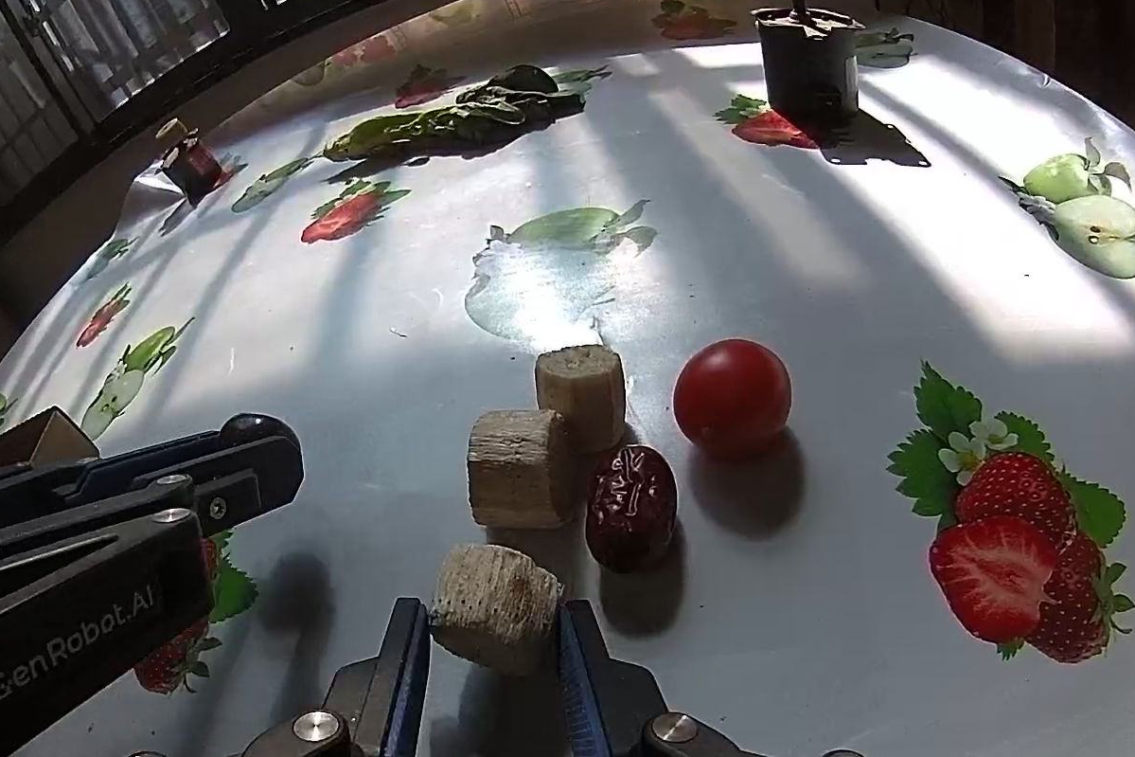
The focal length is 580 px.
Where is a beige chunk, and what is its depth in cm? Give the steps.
Position in the image: (492, 603)
Opposite edges: (434, 593), (552, 622)
Size in pixels = sqrt((552 - 434)^2 + (622 - 593)^2) = 122 px
Actual size: about 2.4 cm
Depth = focal length * actual size / size in pixels = 580 * 2.4 / 122 = 11.4 cm
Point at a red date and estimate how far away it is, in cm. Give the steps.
Position in the image: (634, 495)
Opposite edges: (587, 503), (676, 513)
Size in pixels = sqrt((676 - 587)^2 + (513 - 503)^2) = 90 px
Actual size: about 2.1 cm
Depth = focal length * actual size / size in pixels = 580 * 2.1 / 90 = 13.5 cm
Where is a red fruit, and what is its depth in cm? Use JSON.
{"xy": [976, 551], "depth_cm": 10.1}
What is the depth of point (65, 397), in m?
0.344
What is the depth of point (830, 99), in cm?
22.7
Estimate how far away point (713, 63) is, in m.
0.333
